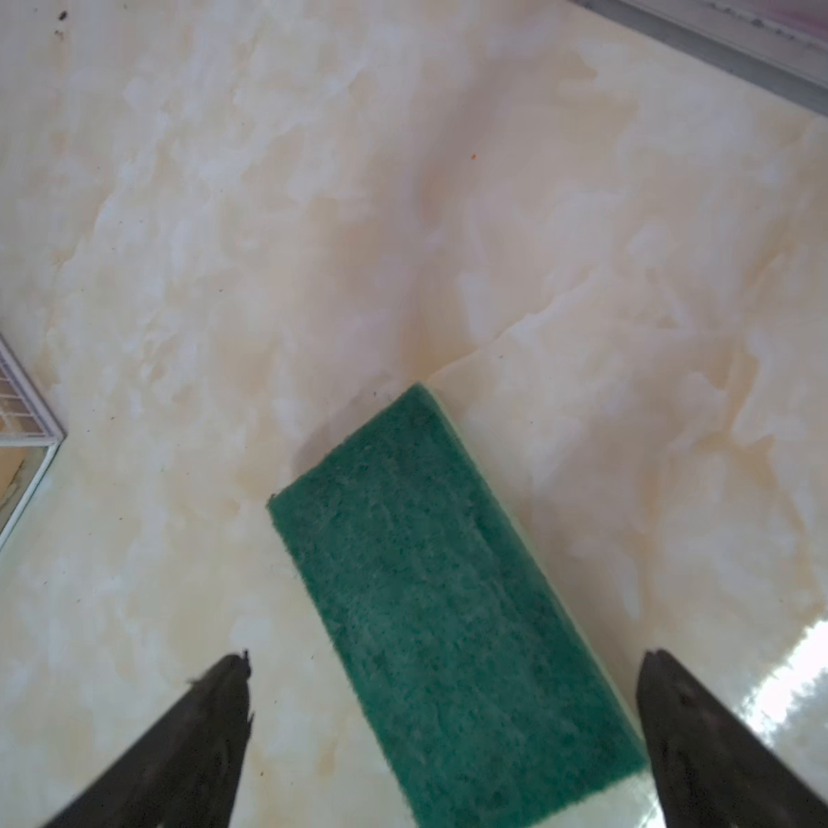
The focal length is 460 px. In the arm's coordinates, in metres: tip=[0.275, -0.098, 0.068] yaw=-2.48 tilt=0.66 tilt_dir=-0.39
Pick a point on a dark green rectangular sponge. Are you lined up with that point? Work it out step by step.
Dark green rectangular sponge: at (494, 711)
Spot straight below the gripper: (490, 616)
Offset right in the picture ≈ 0.000 m
Offset up in the picture ≈ -0.024 m
Picture right, in the arm's axes = (cos(yaw), sin(yaw)) = (cos(-2.48), sin(-2.48)) = (-0.789, -0.614)
Picture up, in the arm's axes = (-sin(yaw), cos(yaw)) = (0.614, -0.789)
Move = offset right × picture right + offset up × picture up = 0.000 × (-0.789, -0.614) + (-0.024) × (0.614, -0.789) = (-0.015, 0.019) m
Goal = tip + move = (0.275, -0.098) + (-0.015, 0.019) = (0.260, -0.079) m
Distance to move = √((-0.015)² + 0.019²) = 0.024 m
Lined up (within 0.02 m)? 0.024 ≥ 0.02, so no
